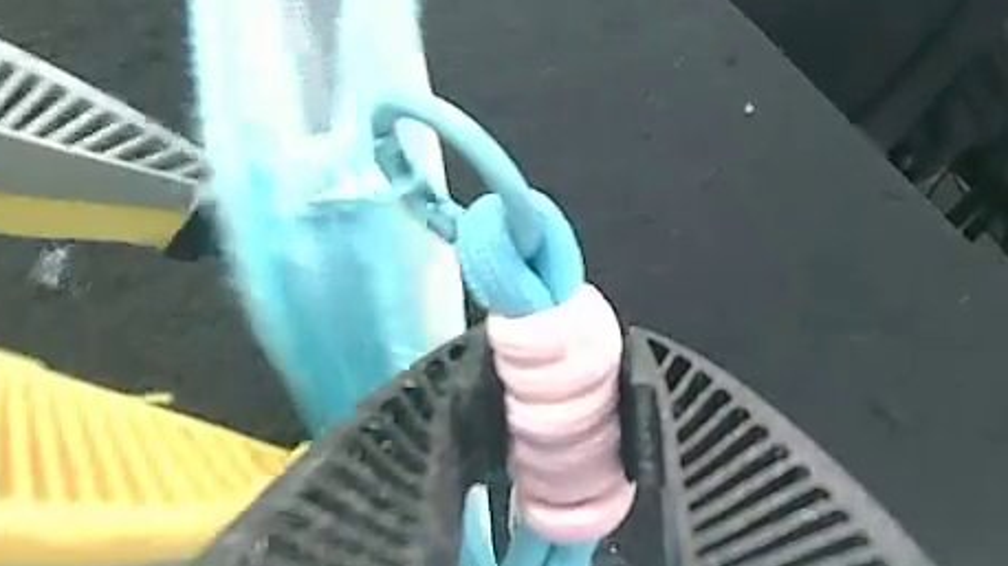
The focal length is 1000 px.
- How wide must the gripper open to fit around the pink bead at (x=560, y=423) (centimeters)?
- 1.4 cm or so.
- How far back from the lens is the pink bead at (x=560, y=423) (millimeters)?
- The camera is 122 mm from the pink bead at (x=560, y=423).
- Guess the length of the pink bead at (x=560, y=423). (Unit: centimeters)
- 3.0 cm or so.
